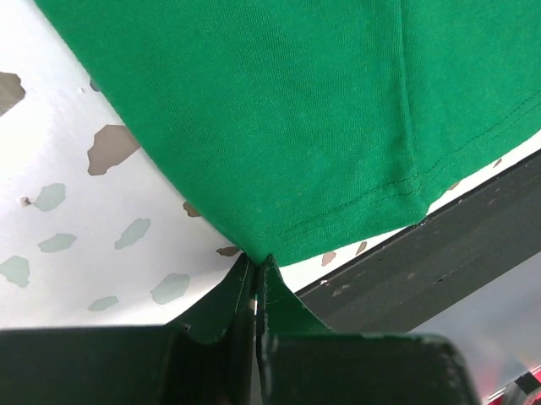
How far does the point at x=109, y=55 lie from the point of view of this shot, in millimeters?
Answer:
86 millimeters
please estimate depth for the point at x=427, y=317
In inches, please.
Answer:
9.9 inches
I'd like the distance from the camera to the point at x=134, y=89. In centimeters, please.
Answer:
9.3 centimeters
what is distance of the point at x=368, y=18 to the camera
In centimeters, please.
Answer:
10.7 centimeters
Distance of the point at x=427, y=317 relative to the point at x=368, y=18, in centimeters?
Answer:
22.5 centimeters
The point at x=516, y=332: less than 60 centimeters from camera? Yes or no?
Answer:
yes
